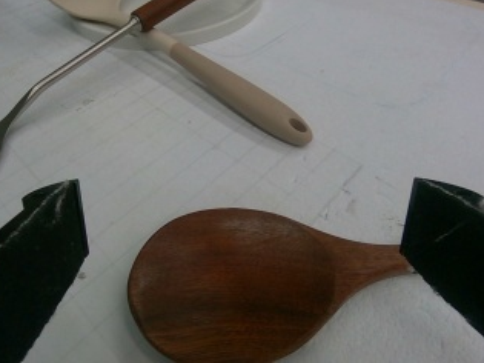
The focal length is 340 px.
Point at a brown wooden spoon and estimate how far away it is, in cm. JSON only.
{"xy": [242, 280], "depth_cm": 14.6}
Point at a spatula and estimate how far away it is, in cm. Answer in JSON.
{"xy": [263, 109], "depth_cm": 21.7}
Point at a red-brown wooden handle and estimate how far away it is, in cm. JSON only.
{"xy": [154, 13], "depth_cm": 26.5}
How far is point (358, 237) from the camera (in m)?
0.171
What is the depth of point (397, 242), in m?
0.168
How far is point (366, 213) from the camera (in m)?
0.180
